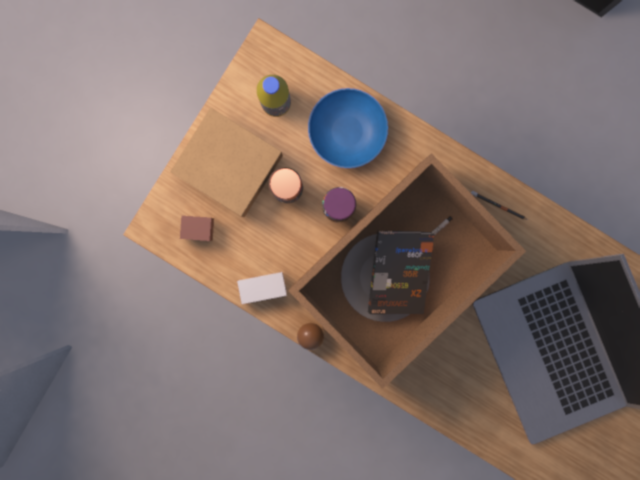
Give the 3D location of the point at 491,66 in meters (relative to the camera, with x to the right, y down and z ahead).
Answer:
(0.553, -0.560, 2.660)

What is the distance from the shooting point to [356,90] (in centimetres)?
169.6

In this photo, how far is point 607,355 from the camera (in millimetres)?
1723

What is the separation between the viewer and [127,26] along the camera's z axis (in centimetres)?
266.0

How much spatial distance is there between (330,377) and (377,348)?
0.942m

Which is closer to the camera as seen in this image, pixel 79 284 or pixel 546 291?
pixel 546 291

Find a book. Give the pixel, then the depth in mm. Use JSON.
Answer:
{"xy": [400, 272], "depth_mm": 1677}

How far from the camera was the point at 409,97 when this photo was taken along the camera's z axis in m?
2.660

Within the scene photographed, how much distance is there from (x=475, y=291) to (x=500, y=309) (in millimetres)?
184

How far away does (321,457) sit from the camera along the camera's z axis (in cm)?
265.1

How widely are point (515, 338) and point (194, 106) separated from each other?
4.559 feet

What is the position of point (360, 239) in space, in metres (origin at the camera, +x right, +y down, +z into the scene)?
(0.086, -0.001, 1.742)

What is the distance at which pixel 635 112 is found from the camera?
8.726 feet

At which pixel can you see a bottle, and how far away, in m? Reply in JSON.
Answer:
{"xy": [273, 95], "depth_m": 1.585}

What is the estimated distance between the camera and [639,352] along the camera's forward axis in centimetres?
160.5

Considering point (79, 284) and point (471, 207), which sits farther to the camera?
point (79, 284)

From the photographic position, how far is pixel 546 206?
174.6cm

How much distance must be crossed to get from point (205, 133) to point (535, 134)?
1.362 m
